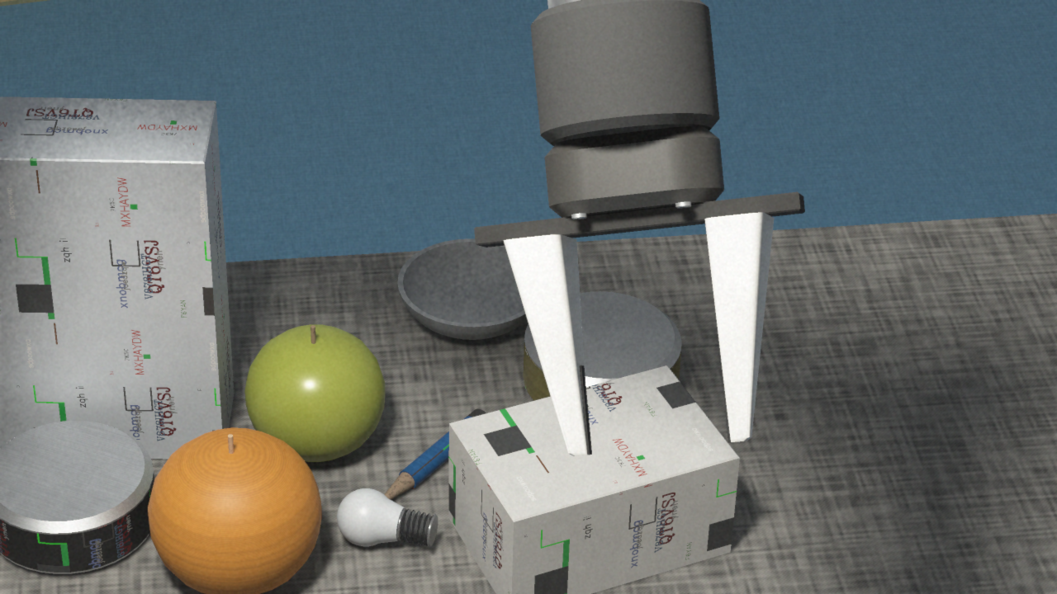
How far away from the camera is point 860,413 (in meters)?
1.329

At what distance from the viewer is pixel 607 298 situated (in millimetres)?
1349

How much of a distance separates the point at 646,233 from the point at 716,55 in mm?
381

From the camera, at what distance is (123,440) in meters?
1.243

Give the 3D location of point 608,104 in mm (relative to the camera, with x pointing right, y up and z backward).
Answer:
(25, 60, -770)

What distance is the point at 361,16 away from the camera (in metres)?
2.973

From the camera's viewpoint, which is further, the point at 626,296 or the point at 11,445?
the point at 626,296

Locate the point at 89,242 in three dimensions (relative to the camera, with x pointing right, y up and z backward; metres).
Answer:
(-0.215, 0.026, -1.201)

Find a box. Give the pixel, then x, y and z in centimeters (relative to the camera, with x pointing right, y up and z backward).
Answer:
[596, 501], at (3.3, -9.8, -117.4)

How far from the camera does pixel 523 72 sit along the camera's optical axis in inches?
113.33

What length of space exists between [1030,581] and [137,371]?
46.2cm

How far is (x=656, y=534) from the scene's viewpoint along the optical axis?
120.6cm

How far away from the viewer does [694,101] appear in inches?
30.58

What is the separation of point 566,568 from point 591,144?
1.461ft

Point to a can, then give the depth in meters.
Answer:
(73, 497), 1.208 meters

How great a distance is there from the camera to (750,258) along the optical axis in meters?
0.774

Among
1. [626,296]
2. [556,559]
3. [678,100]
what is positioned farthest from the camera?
[626,296]

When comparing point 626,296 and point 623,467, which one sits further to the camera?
point 626,296

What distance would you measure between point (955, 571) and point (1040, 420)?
136 mm
